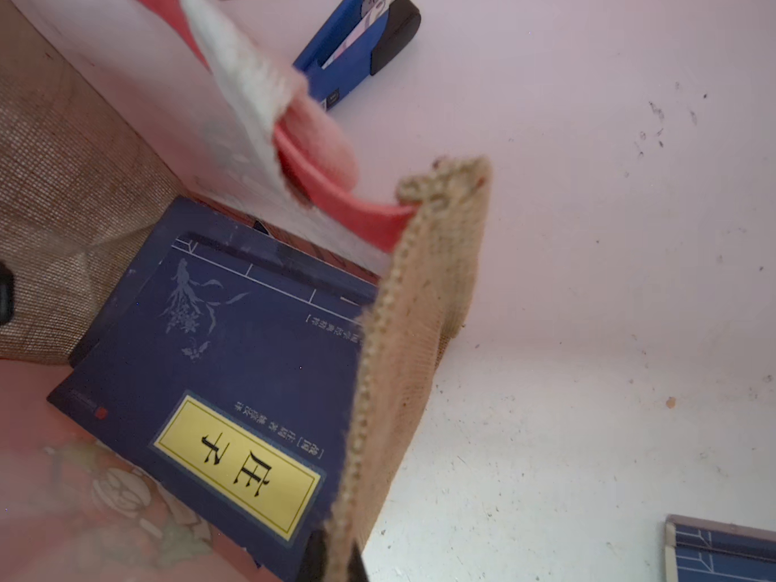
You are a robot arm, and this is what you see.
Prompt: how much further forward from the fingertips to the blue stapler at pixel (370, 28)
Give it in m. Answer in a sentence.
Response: Along the gripper's pointing direction, the blue stapler at pixel (370, 28) lies ahead of the fingertips by 0.371 m.

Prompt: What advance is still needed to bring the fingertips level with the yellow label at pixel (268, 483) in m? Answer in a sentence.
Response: Along the tool axis, the yellow label at pixel (268, 483) sits beyond the tool tip by 0.083 m.

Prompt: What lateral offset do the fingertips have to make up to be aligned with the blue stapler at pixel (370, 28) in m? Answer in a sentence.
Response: Relative to the jaws, the side-to-side position of the blue stapler at pixel (370, 28) is 0.030 m to the right.

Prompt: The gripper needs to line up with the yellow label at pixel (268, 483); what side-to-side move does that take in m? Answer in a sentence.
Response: The left/right displacement of the yellow label at pixel (268, 483) relative to the tool tip is 0.036 m to the left.

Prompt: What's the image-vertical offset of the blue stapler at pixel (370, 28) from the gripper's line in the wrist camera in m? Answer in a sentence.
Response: From the hand camera's perspective, the blue stapler at pixel (370, 28) is offset from the gripper centerline by 0.167 m up.

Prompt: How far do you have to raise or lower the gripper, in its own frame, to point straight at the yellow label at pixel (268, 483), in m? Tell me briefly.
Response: Shift 0.067 m down.

